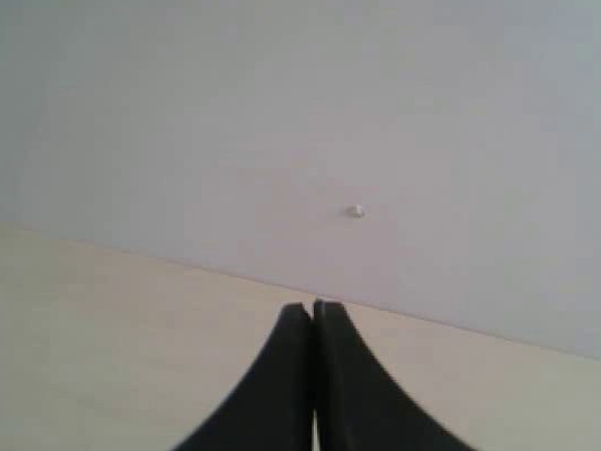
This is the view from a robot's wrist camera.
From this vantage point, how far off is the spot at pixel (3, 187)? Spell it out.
six hundred fifty-two millimetres
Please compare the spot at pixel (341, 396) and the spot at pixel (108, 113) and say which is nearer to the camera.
the spot at pixel (341, 396)
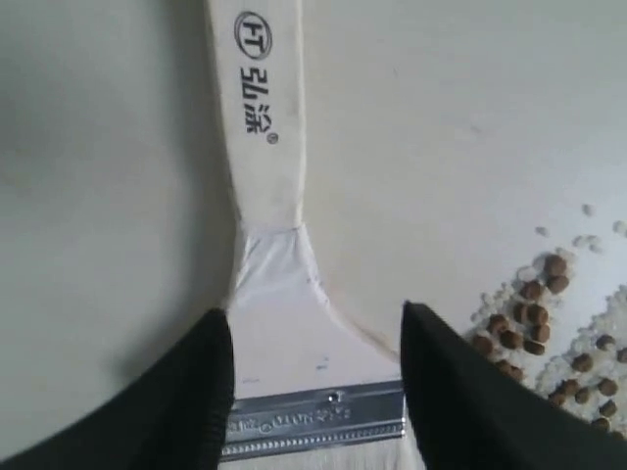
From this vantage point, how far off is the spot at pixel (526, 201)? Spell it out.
one hundred seventy millimetres
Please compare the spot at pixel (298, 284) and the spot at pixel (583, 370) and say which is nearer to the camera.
the spot at pixel (298, 284)
